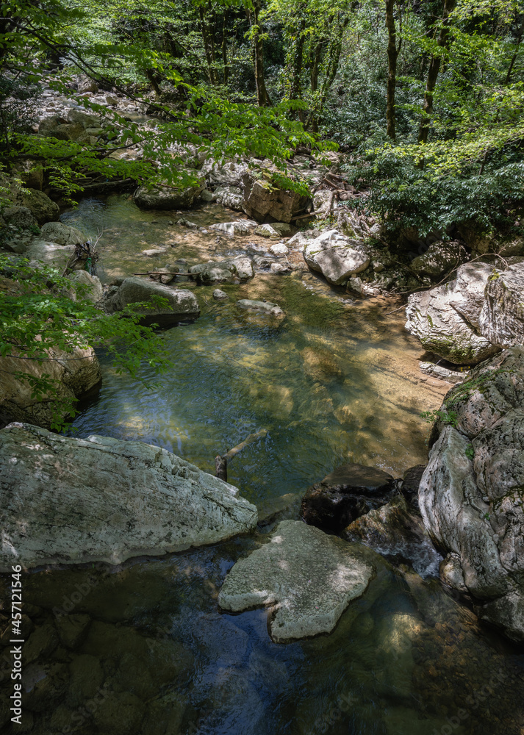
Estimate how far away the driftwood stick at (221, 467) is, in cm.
528.5
